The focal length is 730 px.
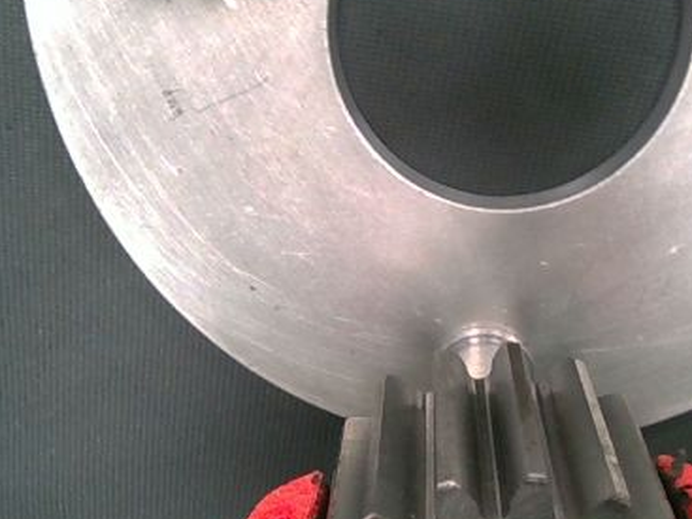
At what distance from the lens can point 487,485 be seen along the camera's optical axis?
0.074m

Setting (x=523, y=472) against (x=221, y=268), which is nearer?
(x=523, y=472)

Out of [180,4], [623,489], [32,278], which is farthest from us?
[32,278]

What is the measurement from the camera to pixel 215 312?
0.127 metres

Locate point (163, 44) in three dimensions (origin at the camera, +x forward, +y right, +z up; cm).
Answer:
(11.0, -2.6, 3.1)

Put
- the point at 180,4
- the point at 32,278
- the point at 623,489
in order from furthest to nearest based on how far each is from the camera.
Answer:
the point at 32,278, the point at 180,4, the point at 623,489

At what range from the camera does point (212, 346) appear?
0.135 m

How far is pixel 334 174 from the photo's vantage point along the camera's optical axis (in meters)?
0.114

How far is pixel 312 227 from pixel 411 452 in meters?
0.048

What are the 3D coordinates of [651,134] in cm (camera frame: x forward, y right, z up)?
(10.5, 4.6, 1.9)

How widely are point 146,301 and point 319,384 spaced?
35mm

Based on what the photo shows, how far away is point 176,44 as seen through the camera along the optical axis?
0.110 metres

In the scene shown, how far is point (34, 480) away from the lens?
0.508 ft

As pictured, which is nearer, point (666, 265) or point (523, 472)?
point (523, 472)

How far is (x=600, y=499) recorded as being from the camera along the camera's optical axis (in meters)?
0.067

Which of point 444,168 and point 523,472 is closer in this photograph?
point 523,472

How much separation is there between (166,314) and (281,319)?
0.077 ft

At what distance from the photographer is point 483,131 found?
0.113 meters

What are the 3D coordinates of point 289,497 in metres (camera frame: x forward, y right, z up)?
(0.083, -0.006, -0.027)

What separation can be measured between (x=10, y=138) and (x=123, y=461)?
0.216 ft

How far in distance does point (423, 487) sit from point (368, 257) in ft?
0.161

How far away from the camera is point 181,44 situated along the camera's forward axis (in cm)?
11.0
